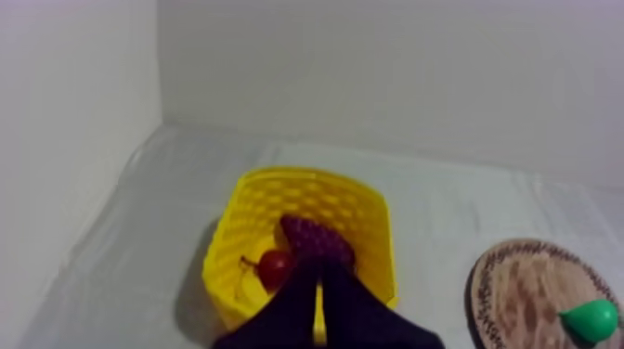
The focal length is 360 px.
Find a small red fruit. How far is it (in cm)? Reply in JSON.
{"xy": [274, 266], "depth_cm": 41.4}
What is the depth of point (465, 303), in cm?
43.1
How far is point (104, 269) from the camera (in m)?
0.423
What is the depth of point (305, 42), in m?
0.616
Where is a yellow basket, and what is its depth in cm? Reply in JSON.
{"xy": [315, 194], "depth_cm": 47.7}
